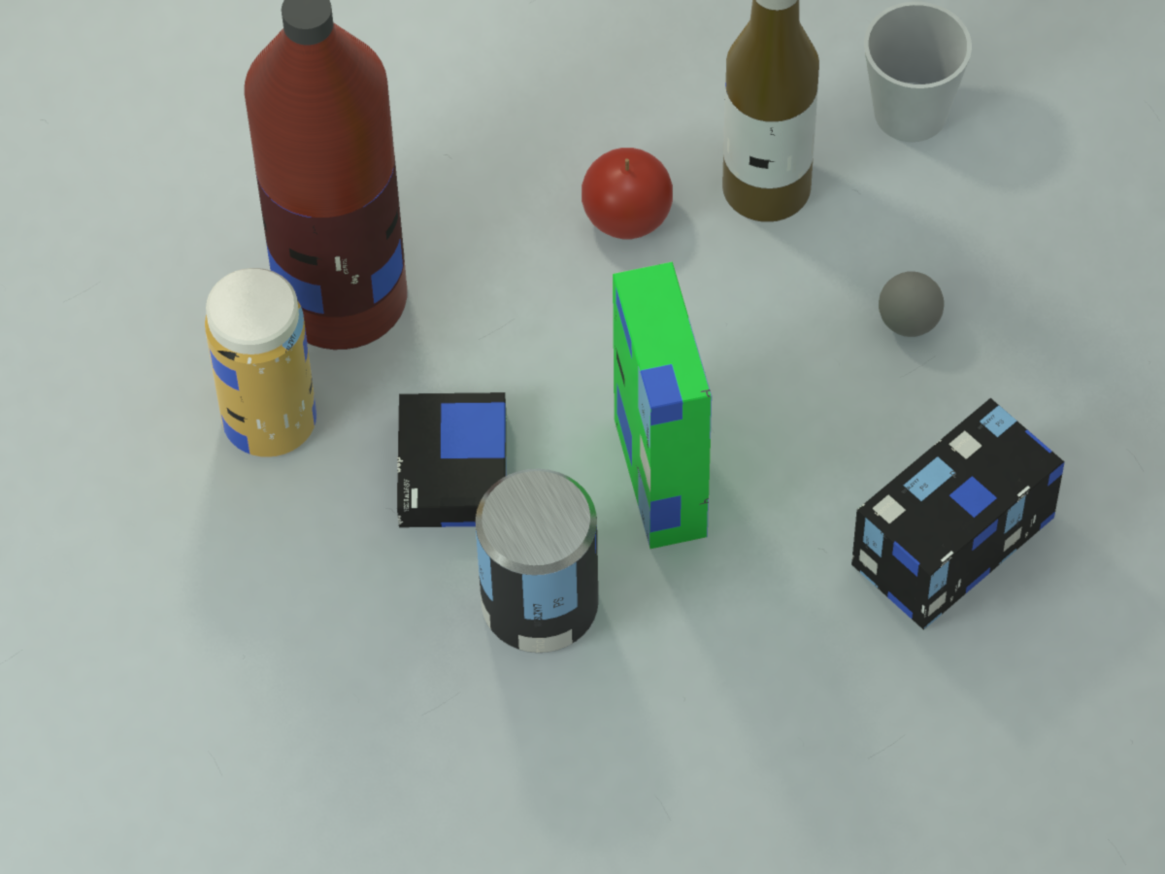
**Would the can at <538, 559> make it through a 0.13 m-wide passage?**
Yep

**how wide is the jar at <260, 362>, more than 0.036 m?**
Yep

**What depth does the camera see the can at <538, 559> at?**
2.3 m

